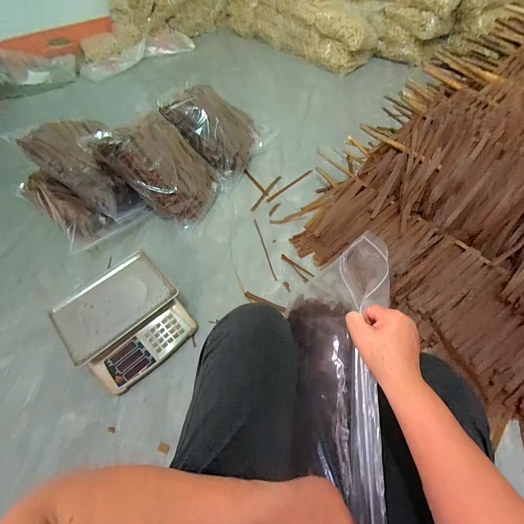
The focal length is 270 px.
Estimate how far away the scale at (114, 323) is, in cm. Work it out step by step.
Opposite edges: (73, 363), (178, 289)
True size ≈ 40.8 cm
Apparent size = sqrt((178 - 73)^2 + (363 - 289)^2) = 128 px
Depth = focal length * true size / apparent size = 270 * 40.8 / 128 = 86.1 cm
